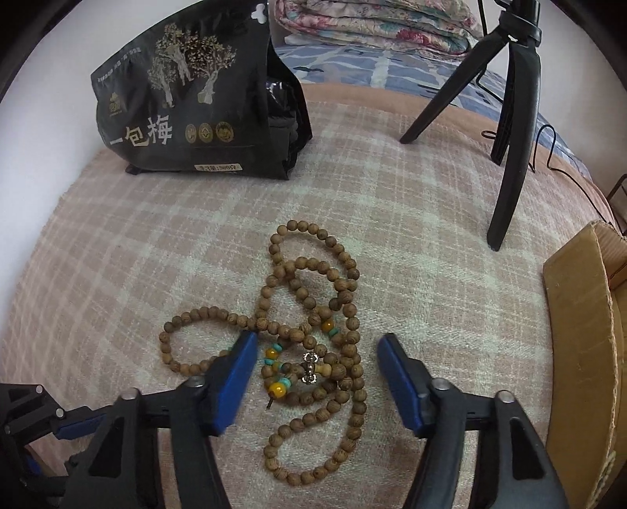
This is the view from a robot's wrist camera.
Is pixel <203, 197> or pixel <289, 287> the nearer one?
pixel <289, 287>
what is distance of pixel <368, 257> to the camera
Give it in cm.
13.8 cm
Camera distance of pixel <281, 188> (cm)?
17.0 cm
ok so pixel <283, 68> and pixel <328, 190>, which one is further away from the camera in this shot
pixel <328, 190>
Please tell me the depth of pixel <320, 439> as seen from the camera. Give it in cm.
9.4 cm
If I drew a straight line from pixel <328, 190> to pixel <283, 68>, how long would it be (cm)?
9.5 cm
